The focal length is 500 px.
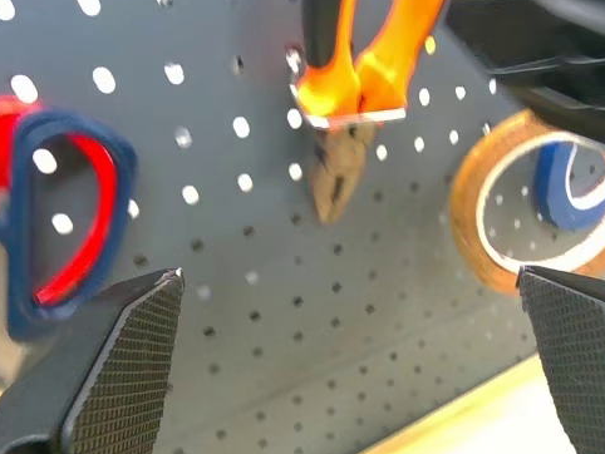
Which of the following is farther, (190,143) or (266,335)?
(266,335)

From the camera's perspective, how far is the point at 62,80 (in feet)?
0.524

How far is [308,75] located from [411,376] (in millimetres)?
240

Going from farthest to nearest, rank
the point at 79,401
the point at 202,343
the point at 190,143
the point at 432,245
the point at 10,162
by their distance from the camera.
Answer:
the point at 432,245
the point at 202,343
the point at 190,143
the point at 10,162
the point at 79,401

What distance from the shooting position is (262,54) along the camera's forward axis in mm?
187

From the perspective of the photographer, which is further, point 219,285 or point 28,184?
point 219,285

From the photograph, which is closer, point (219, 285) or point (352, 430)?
point (219, 285)

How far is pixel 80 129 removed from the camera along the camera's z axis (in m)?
0.157

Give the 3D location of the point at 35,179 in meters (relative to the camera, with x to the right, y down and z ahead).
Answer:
(-0.088, -0.015, 0.164)

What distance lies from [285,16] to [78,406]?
0.162 meters

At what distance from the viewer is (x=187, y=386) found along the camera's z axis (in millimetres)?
245

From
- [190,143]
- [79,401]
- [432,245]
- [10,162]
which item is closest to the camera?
[79,401]

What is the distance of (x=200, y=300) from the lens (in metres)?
0.224

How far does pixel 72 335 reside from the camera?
7.2 cm

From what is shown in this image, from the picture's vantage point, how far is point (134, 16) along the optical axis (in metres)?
0.162

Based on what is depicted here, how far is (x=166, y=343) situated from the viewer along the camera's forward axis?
9.4cm

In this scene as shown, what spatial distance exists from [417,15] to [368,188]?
3.78 inches

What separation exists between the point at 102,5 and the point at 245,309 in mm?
142

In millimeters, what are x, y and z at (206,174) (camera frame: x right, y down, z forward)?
(-38, -21, 198)

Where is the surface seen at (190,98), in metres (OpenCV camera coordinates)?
(-0.041, -0.047, 0.182)

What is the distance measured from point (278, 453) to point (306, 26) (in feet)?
0.832

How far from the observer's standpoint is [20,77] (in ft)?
0.505

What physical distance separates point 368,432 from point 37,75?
297 mm
